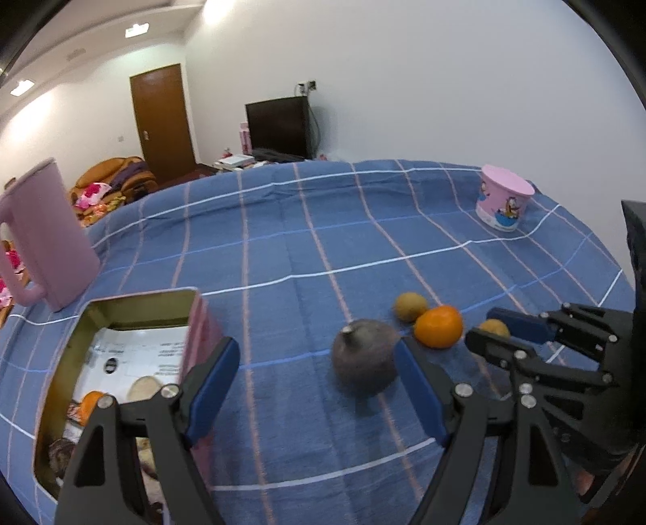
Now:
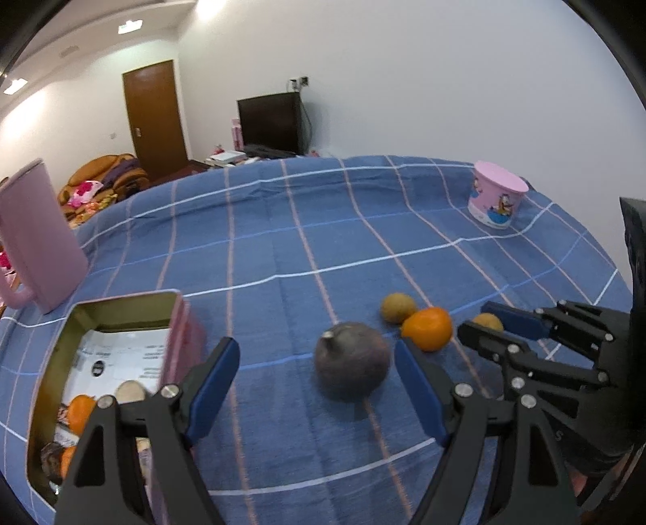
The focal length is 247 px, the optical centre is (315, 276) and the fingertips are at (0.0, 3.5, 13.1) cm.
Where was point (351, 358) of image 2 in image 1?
[368, 353]
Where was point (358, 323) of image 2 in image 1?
[374, 320]
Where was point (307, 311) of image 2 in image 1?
[322, 310]
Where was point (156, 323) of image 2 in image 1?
[171, 321]
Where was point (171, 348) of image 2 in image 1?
[190, 345]
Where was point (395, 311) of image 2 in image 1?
[407, 310]
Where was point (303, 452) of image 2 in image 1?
[320, 446]
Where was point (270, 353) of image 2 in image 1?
[286, 350]
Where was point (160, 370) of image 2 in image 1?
[178, 367]
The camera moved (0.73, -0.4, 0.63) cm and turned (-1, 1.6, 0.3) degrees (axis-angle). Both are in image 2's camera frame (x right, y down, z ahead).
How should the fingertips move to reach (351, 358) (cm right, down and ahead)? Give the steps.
Match in image 1: (368, 353)
Lens distortion: too large to triangulate
Depth ≈ 13.3 cm
Right of the camera ≈ 2.0 cm
Down from the camera ≈ 4.7 cm
Offset = (right, down, depth) - fingertips = (2.0, 4.7, 13.3) - (0.0, 3.5, 13.1) = (2.0, 1.2, 0.2) cm
Would closing now pinch that exact spot? maybe
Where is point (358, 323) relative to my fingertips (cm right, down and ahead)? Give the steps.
Match in image 1: (374, 320)
Lens distortion: small
Without the rotation = (374, 320) rotated by (1, -1.6, -0.3) degrees = (367, 315)
Disparity in x = 367 - 358 = 9 px, too small to triangulate
Depth ≈ 15.0 cm
Right of the camera = (x - centre x) * depth / focal length = (358 - 315) * 15.0 / 247 = 2.6 cm
Down from the camera = (y - centre y) * depth / focal length = (323 - 276) * 15.0 / 247 = 2.9 cm
Offset = (right, down, depth) - fingertips = (2.6, 2.9, 15.0) - (0.0, 3.5, 13.1) = (2.6, -0.6, 1.9) cm
Would closing now pinch that exact spot? no
